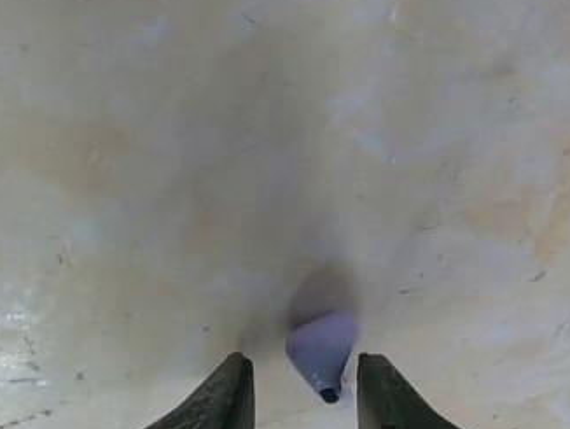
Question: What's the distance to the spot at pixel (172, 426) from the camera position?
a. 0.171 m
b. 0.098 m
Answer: b

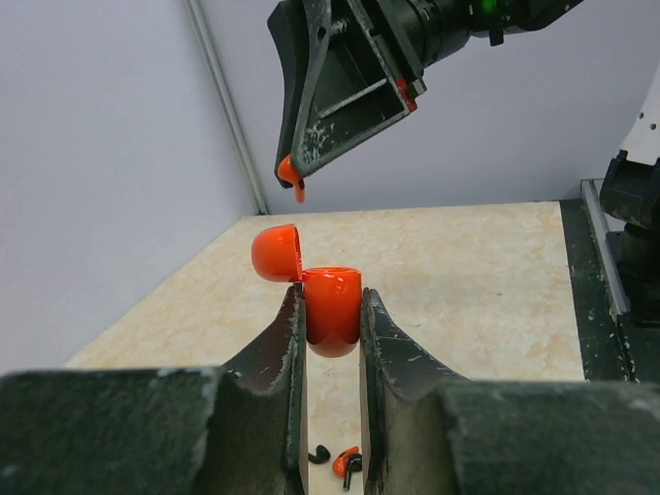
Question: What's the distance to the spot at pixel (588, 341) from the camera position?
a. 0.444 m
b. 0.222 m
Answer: a

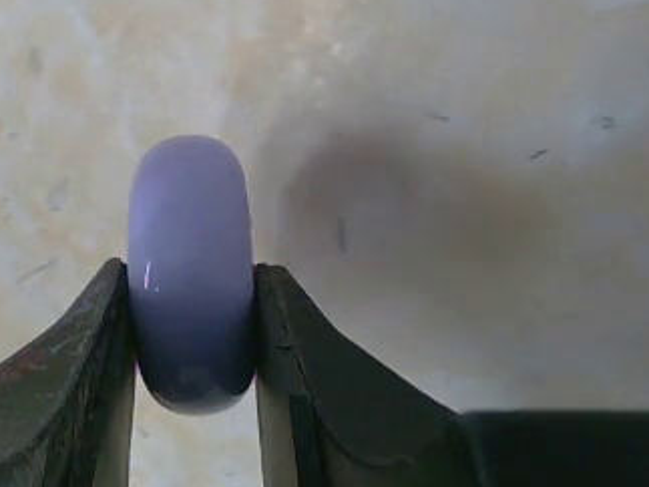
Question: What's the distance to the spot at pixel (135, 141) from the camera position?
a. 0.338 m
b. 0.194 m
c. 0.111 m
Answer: b

